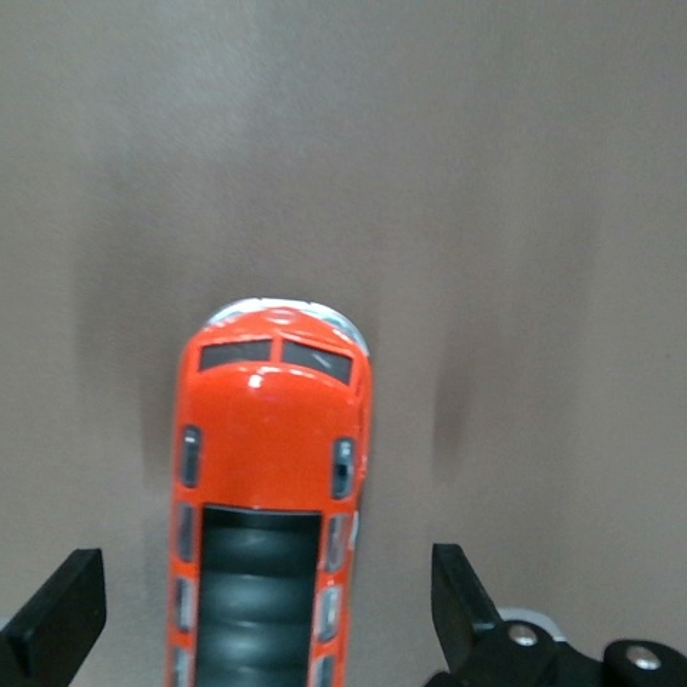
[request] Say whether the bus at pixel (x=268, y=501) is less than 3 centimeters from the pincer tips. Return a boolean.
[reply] False
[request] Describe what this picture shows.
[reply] An orange toy bus with a dark open section in its roof is seen from above on a plain surface, with black gripper fingers on either side.
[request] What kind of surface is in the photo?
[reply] It is a plain, smooth, greyish-beige surface.
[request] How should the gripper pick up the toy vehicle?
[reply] Grip it gently by both sides.
